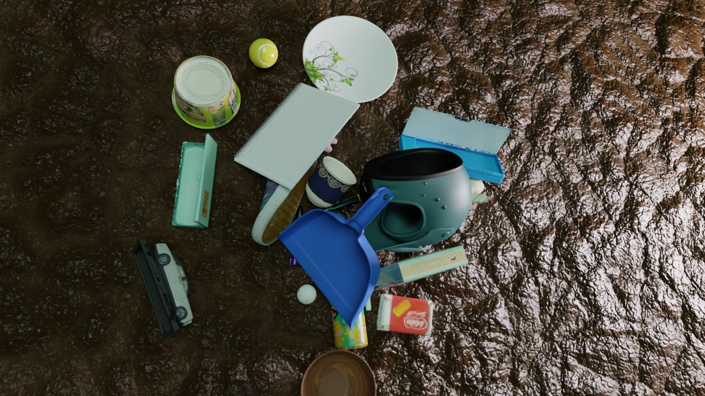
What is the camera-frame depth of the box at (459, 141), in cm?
115.2
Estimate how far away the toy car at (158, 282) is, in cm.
98.9
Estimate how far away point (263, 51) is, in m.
1.12
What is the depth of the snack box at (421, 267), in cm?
101.9
